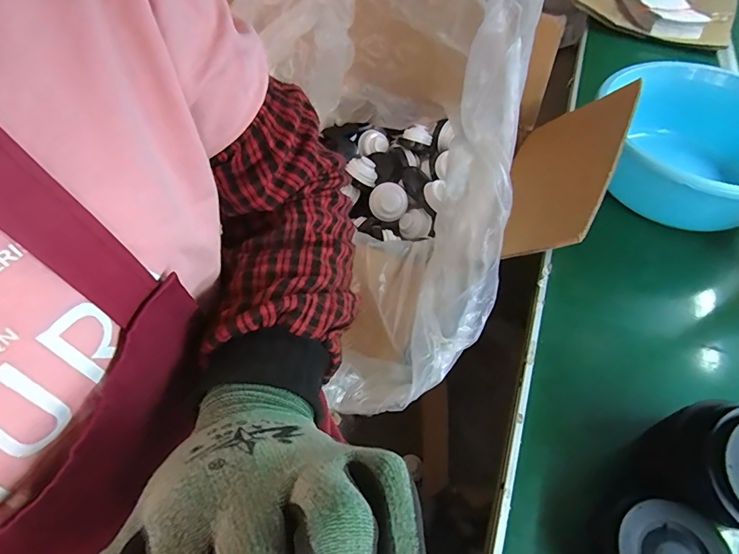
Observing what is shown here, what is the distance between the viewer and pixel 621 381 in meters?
0.627

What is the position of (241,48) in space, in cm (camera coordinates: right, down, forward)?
(-7.4, -13.3, 25.2)

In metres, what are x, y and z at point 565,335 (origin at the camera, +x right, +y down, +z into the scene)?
(0.310, 0.092, 0.689)

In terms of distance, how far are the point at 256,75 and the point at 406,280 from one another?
18.40 inches

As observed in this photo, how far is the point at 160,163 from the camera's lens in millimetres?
225

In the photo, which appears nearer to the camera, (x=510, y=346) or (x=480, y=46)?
(x=480, y=46)

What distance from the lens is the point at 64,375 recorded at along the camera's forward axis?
18.4 centimetres

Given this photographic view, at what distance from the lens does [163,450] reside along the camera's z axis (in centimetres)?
24.4

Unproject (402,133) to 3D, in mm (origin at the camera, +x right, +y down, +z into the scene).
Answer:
(73, -313, 948)

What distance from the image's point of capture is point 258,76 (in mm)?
283

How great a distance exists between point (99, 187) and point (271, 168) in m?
0.131

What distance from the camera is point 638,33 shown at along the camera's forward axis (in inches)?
40.68

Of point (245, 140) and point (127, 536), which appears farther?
point (245, 140)

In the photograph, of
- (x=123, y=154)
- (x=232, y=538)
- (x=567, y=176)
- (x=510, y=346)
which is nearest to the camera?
(x=232, y=538)

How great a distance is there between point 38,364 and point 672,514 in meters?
0.553

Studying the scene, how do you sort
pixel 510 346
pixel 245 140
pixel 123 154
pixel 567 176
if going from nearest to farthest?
pixel 123 154
pixel 245 140
pixel 567 176
pixel 510 346

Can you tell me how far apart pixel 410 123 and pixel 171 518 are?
0.897 metres

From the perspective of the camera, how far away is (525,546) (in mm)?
516

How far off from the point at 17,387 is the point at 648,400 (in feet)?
2.241

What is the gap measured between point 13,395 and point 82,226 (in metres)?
0.072

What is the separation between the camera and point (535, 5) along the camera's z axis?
1.793 feet

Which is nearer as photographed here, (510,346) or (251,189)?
(251,189)

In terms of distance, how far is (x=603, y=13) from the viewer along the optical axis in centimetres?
109.3
